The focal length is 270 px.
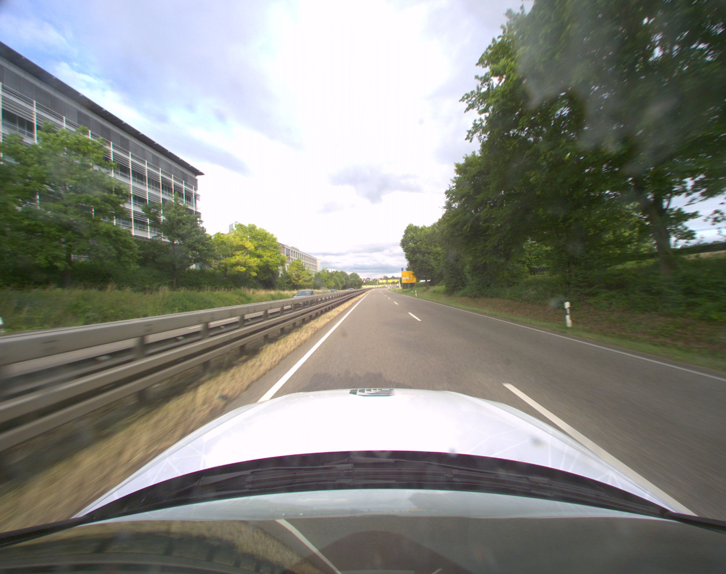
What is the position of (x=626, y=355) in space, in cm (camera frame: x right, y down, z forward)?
(555, 149, 583)

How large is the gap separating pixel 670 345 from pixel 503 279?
52.6 feet

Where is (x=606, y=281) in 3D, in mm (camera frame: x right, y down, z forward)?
(11964, -186, 13614)

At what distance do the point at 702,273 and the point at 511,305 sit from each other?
10.9 m

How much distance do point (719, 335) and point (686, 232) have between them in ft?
15.4

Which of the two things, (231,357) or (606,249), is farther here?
(606,249)

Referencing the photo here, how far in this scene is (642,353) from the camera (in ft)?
19.9

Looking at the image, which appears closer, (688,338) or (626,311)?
(688,338)

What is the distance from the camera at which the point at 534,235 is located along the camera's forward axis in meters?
16.5

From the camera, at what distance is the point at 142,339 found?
351 centimetres

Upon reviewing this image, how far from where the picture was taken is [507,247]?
19.8 meters

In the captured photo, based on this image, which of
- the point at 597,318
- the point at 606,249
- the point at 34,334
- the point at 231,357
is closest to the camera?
the point at 34,334

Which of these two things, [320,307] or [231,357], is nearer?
[231,357]

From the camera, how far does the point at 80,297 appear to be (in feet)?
52.2

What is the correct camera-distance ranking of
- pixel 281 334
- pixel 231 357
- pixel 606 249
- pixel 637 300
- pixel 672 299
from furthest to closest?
pixel 606 249, pixel 637 300, pixel 672 299, pixel 281 334, pixel 231 357

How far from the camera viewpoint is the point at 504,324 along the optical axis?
10752mm

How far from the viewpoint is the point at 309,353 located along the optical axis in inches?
248

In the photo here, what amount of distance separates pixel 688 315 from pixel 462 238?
1724cm

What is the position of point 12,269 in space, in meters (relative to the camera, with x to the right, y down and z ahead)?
(-24.05, -1.06, 18.36)

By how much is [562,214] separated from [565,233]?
12.7ft

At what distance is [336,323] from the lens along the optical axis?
1168 centimetres

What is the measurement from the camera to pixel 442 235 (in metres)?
29.7

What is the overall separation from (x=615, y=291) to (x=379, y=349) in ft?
42.0
